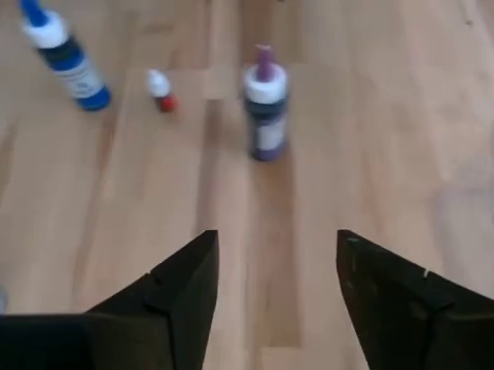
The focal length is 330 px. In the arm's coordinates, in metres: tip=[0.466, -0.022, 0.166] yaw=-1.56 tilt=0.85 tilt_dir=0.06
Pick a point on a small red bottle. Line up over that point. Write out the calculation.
Small red bottle: at (157, 81)
Going straight down, the gripper lands at: (276, 312)
Gap right in the picture ≈ -0.103 m
Gap up in the picture ≈ 0.191 m
Picture right, in the arm's axes = (cos(yaw), sin(yaw)) = (cos(-1.56), sin(-1.56)) = (0.011, -1.000)
Picture up, in the arm's axes = (-sin(yaw), cos(yaw)) = (1.000, 0.011)
Move = gap right · picture right + gap up · picture up = -0.103 · (0.011, -1.000) + 0.191 · (1.000, 0.011) = (0.190, 0.105) m
New position = tip + move = (0.466, -0.022) + (0.190, 0.105) = (0.656, 0.083) m
Length of the move = √(0.190² + 0.105²) = 0.217 m
Lined up to begin with (within 0.02 m)? 0.217 ≥ 0.02, so no
